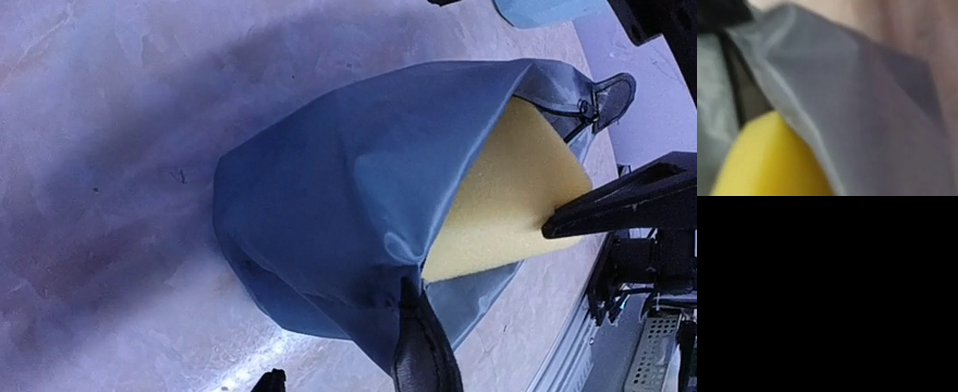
Q1. Report the depth value at the pouch at (860, 121). (in mm)
A1. 126

Q2. Report the depth value at the point at (765, 132). (in mm)
A2. 137

Q3. Report the depth value at the point at (716, 179). (in mm)
A3. 154

